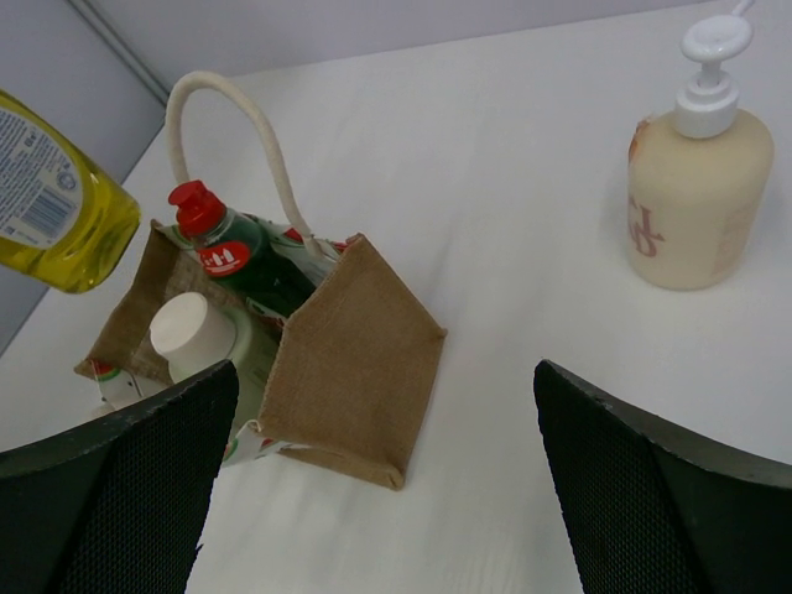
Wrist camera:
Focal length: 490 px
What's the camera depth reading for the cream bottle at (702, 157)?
It's roughly 27.1 cm from the lens.
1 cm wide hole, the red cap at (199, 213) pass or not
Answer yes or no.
No.
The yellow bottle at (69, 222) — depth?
About 30.2 cm from the camera.
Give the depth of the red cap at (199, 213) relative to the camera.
31.1 cm from the camera.
